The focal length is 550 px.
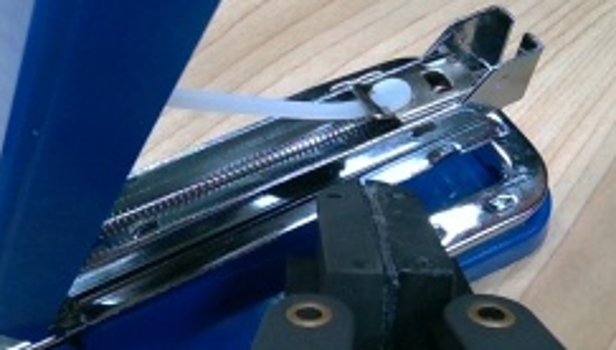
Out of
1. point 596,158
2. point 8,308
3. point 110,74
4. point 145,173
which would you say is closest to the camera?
point 110,74

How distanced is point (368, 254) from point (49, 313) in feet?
0.178

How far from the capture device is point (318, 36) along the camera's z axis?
6.87 inches

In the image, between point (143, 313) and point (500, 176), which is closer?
point (143, 313)

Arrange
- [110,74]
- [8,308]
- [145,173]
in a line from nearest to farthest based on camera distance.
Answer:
[110,74]
[8,308]
[145,173]

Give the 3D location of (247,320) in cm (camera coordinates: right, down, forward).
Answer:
(-1.2, 2.8, 10.4)

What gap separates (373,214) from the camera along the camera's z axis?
0.277ft

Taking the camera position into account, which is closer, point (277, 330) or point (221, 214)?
point (277, 330)

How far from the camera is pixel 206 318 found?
104mm

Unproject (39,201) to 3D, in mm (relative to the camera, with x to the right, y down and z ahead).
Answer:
(-34, 3, 70)

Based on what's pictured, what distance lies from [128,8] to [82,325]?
0.061 m

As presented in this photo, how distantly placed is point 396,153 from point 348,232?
3.7cm

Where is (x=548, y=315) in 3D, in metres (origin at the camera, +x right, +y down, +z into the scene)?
(0.052, 0.030, 0.116)

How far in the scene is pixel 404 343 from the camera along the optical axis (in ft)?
0.230

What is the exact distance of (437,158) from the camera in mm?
115

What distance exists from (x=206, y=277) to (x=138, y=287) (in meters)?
0.012

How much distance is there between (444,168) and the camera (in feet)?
0.388

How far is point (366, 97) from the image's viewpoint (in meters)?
0.111

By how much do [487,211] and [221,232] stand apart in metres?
0.055

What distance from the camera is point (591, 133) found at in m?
0.150

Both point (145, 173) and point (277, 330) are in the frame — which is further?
point (145, 173)

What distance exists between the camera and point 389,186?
0.316ft

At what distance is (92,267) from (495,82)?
0.275 feet
